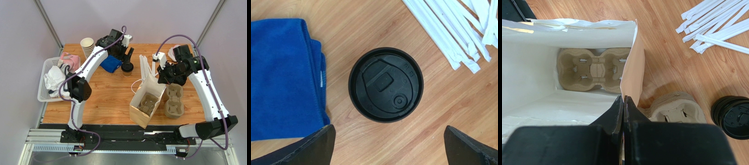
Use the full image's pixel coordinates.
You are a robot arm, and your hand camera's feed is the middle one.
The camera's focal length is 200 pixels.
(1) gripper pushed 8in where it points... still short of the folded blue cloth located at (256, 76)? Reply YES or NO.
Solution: NO.
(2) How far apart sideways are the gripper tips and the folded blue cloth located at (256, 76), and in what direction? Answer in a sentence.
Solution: The lateral move that lines the hand up with the folded blue cloth located at (256, 76) is 187mm left.
